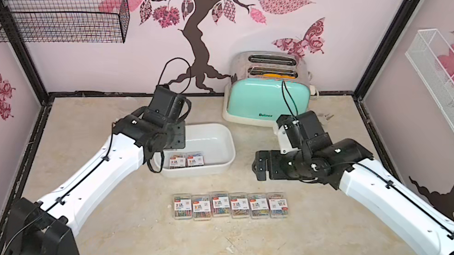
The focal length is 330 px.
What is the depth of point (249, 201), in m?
0.935
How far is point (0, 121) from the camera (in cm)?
100.9
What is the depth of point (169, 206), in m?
0.955
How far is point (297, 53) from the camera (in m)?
1.157
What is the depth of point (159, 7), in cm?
101.9
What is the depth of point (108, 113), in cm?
118.5
